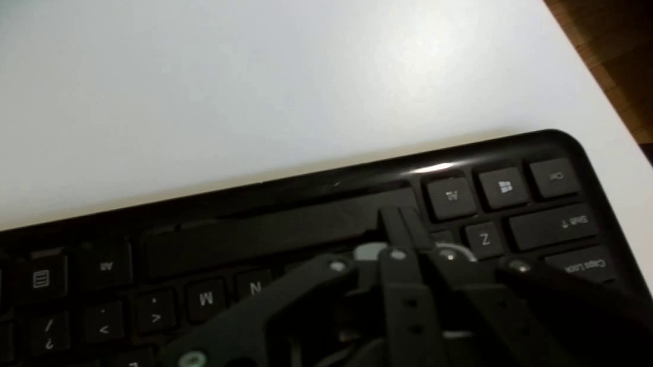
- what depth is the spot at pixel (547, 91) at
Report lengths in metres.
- 0.221m
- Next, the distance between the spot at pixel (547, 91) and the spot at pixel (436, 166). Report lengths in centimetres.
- 8.0cm
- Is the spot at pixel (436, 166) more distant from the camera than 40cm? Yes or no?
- no
